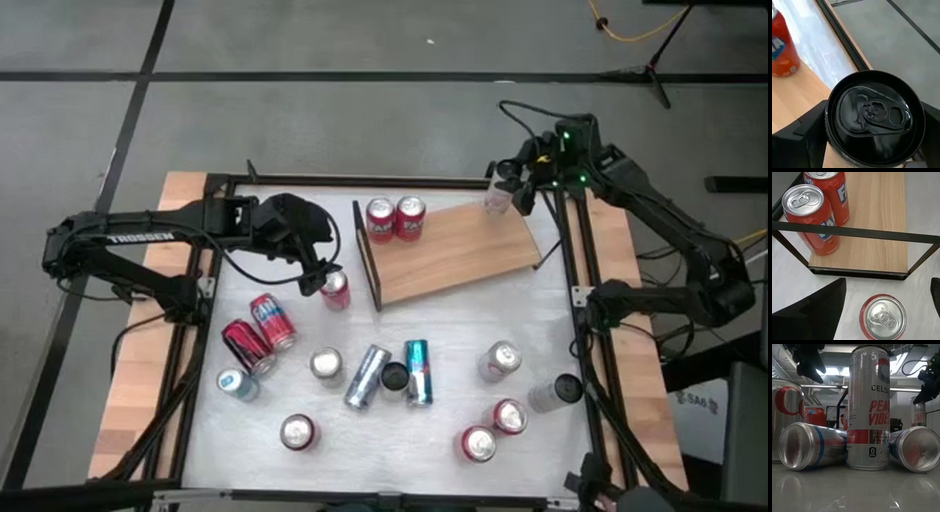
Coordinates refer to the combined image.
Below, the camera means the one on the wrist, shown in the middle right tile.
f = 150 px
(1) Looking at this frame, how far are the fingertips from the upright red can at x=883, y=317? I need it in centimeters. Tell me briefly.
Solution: My estimate: 9.8cm.
